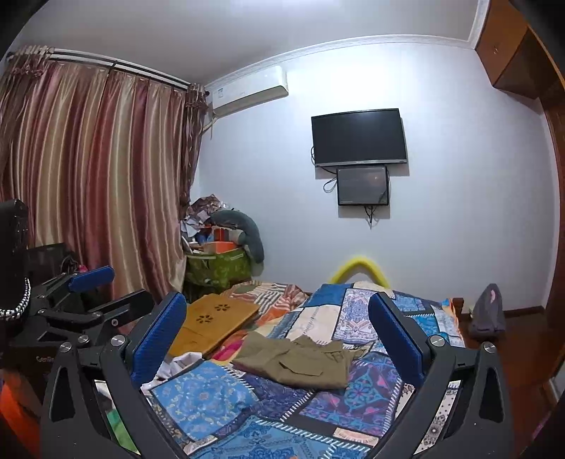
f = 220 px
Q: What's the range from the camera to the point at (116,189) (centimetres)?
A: 138.3 cm from the camera.
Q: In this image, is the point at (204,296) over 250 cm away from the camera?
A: no
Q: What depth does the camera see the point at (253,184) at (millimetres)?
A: 2034 mm, roughly.
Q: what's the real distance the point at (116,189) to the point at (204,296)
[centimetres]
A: About 114.2 cm apart.
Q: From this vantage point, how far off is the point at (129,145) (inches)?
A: The depth is 57.6 in.
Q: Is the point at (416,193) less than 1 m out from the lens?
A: no
